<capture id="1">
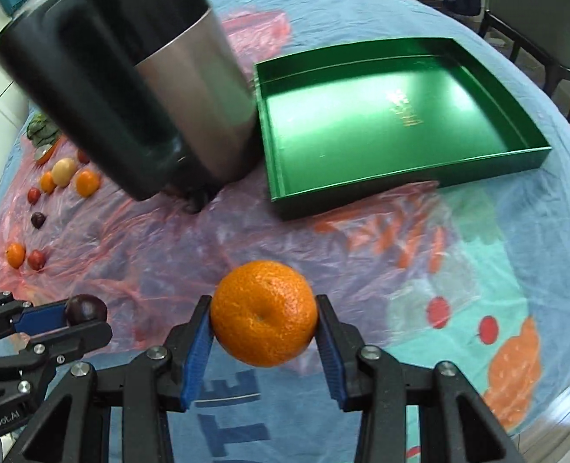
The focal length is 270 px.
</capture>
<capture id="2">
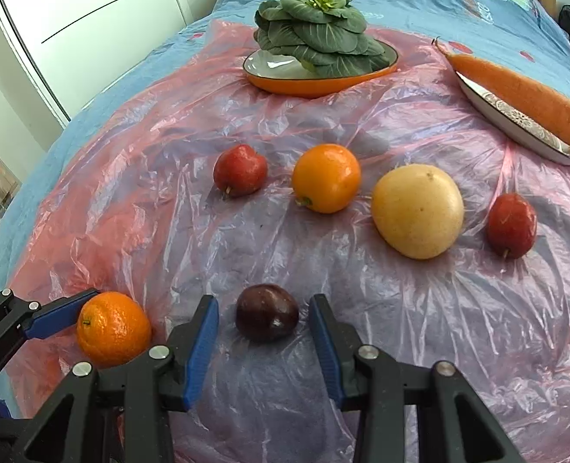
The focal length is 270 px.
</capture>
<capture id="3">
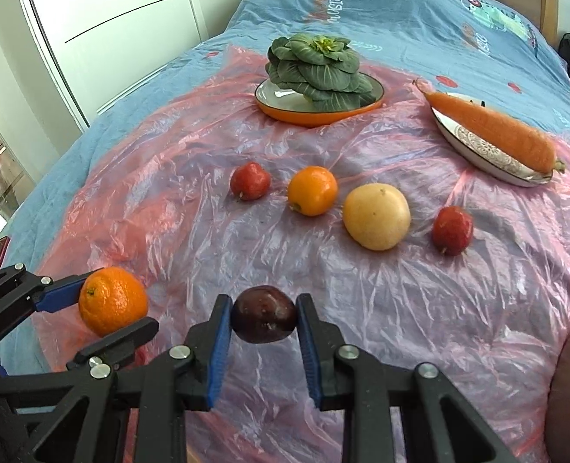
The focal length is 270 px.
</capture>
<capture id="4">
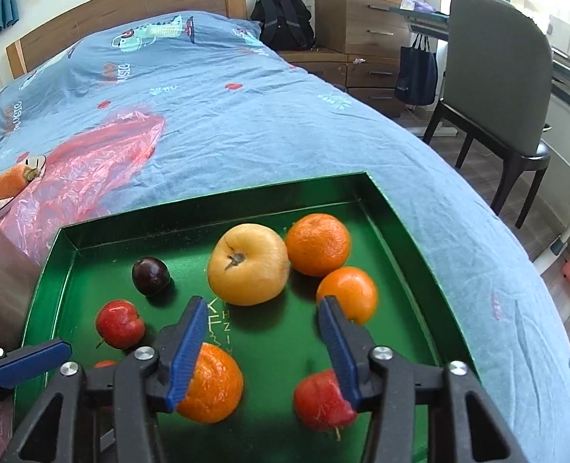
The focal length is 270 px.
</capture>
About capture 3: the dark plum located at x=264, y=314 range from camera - 4.1 in
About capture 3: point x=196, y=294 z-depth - 7.0 in
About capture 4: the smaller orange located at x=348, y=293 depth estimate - 5.8 in
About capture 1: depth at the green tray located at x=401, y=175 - 7.4 in
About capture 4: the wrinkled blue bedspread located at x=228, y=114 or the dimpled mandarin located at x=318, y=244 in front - the dimpled mandarin
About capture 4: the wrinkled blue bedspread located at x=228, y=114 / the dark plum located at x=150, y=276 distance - 12.4 in
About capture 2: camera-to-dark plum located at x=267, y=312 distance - 4.2 in
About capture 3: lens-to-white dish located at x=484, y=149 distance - 8.9 in
